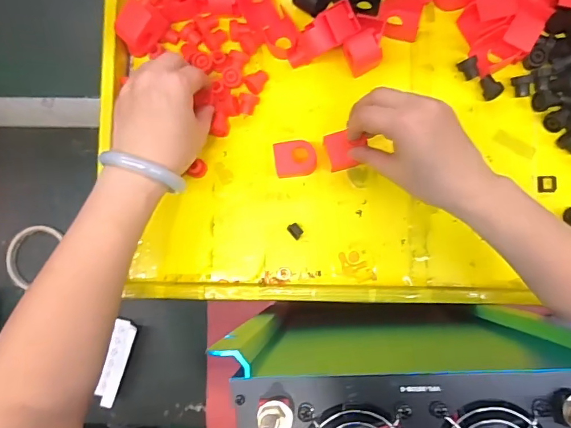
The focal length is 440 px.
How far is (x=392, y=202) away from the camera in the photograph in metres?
0.452

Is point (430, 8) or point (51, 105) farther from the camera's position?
point (51, 105)

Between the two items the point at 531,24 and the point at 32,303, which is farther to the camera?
the point at 531,24

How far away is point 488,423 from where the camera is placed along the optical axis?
0.215 m

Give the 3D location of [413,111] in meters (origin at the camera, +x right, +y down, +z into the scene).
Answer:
(0.100, -0.079, 0.344)

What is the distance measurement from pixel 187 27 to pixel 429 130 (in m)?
0.279

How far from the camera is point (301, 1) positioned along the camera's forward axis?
0.455m

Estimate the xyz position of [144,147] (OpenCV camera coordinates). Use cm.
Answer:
(-11.5, -5.3, 37.0)

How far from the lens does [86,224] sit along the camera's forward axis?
334mm

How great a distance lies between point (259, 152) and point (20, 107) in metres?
0.357

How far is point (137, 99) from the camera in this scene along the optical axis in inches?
14.79

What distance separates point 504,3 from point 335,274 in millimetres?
308

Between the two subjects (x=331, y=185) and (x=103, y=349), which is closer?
(x=103, y=349)

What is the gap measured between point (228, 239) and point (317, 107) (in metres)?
0.169

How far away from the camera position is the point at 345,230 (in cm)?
45.8

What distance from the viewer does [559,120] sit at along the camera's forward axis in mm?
431

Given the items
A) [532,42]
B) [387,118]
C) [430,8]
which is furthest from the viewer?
[430,8]

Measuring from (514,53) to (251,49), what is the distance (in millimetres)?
262

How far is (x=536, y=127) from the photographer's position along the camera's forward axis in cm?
44.1

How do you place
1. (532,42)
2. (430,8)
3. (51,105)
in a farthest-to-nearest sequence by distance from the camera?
(51,105)
(430,8)
(532,42)

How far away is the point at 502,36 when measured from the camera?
1.397 feet

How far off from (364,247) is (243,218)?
0.427 feet

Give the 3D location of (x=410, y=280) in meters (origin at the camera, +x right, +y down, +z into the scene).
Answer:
(0.127, 0.069, 0.441)
